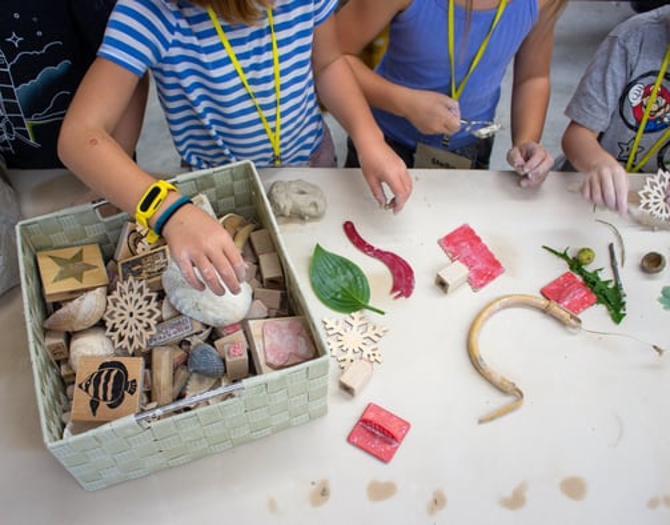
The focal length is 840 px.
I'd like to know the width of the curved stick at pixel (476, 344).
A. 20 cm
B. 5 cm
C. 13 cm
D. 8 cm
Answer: C
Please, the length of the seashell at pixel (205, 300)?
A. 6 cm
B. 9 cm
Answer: B
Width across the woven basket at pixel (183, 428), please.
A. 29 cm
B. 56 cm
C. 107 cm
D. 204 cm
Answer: A
